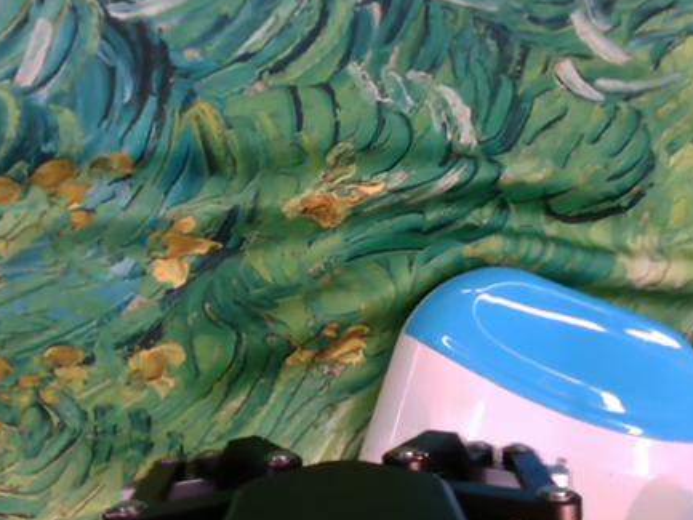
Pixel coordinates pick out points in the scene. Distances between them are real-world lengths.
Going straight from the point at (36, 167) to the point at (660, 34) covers 28.3 cm.
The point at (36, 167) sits 27.0 cm from the camera.
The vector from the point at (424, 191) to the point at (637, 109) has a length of 11.5 cm.
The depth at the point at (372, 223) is 30.3 cm.
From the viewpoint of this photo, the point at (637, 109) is 34.0 cm away.
